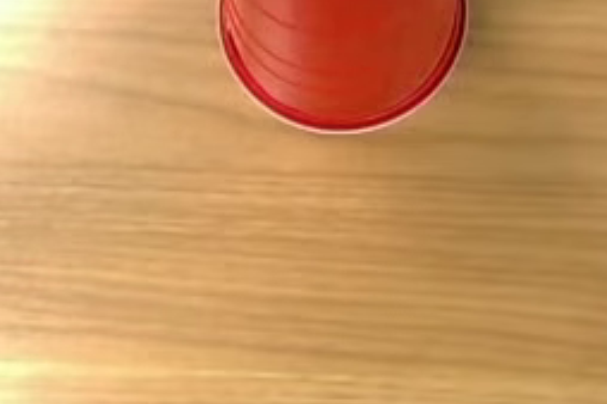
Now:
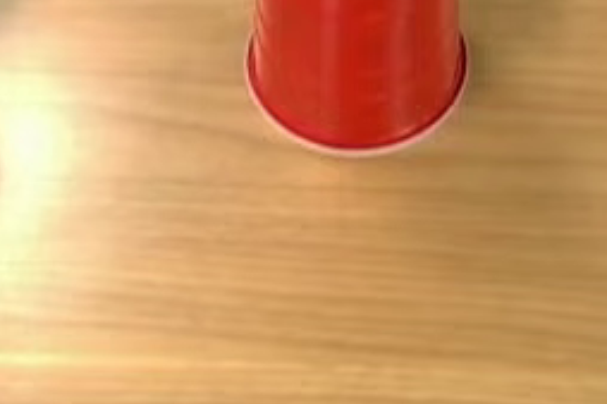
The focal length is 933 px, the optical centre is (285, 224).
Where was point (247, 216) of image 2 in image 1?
[224, 206]
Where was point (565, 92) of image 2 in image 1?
[574, 52]
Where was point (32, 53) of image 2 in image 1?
out of view
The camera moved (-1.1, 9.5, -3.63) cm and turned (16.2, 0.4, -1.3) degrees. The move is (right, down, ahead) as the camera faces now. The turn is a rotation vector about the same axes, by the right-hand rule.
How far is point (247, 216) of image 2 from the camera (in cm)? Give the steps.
In image 1: (224, 206)
Lens distortion: small
Without the rotation = (224, 206) rotated by (-16.2, -0.4, 1.3) degrees = (212, 474)
Disparity in y = 474 - 216 = 258 px
Pixels from centre = 474 - 224 = 250 px
Depth = (focal length · move down - pixels from centre · move ahead) / disparity = (933 · 9.5 - 250 · (-3.63)) / 258 = (8863.5 - (-907.5)) / 258 = 9771 / 258 = 37.9 cm
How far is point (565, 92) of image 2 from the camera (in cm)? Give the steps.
In image 1: (574, 52)
Lens distortion: small
Without the rotation = (574, 52) rotated by (-16.2, -0.4, 1.3) degrees = (565, 325)
Disparity in y = 325 - 92 = 233 px
Pixels from centre = 325 - 224 = 101 px
Depth = (focal length · move down - pixels from centre · move ahead) / disparity = (933 · 9.5 - 101 · (-3.63)) / 233 = (8863.5 - (-366.63)) / 233 = 9230.13 / 233 = 39.6 cm
